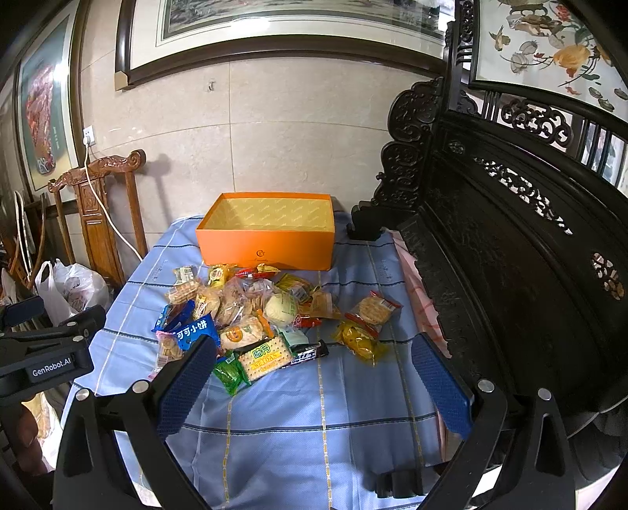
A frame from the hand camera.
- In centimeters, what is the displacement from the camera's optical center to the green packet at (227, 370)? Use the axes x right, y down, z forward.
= (-14.8, 17.5, 36.3)
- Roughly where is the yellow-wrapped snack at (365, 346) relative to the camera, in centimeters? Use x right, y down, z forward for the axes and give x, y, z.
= (9.0, 14.4, 41.9)
